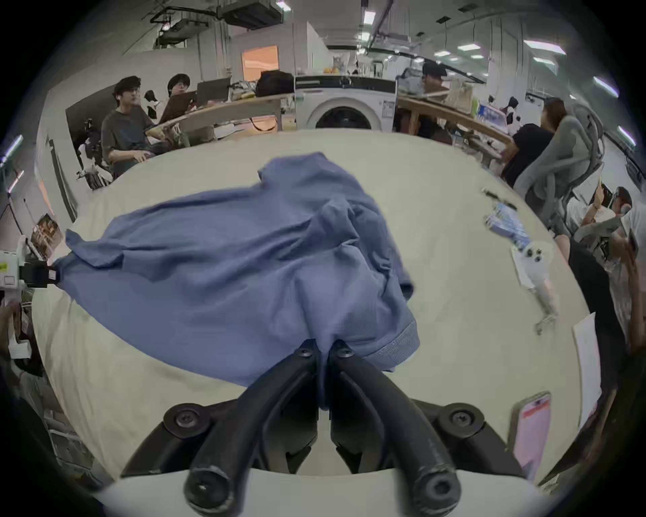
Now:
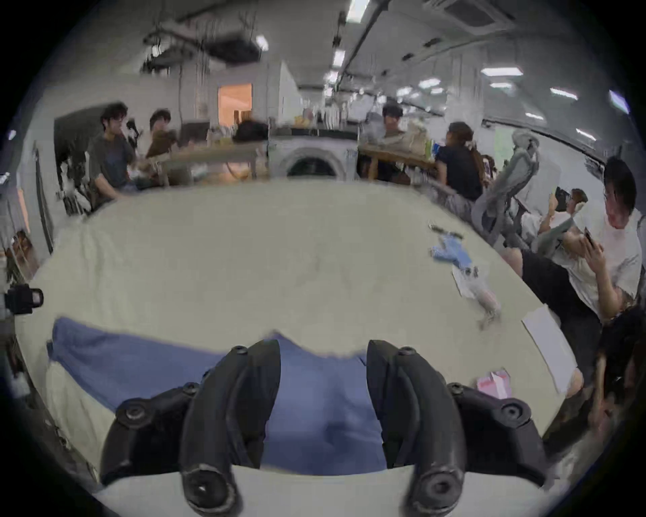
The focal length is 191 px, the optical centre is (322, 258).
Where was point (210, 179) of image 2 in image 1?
[233, 135]
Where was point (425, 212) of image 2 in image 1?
[475, 175]
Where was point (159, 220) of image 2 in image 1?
[170, 179]
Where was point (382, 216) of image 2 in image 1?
[427, 171]
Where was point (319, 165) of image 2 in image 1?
[352, 117]
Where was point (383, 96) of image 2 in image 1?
[420, 58]
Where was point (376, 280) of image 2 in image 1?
[422, 249]
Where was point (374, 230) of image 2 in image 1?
[418, 184]
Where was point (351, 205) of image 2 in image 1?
[389, 156]
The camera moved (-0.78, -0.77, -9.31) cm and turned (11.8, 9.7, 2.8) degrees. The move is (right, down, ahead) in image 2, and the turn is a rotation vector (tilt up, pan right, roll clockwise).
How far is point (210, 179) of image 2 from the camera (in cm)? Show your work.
In image 1: (233, 135)
Lens distortion: too large to triangulate
Depth by eye ≈ 141.3 cm
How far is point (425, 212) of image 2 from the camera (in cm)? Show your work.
In image 1: (475, 175)
Lens distortion: too large to triangulate
Depth by eye ≈ 66.5 cm
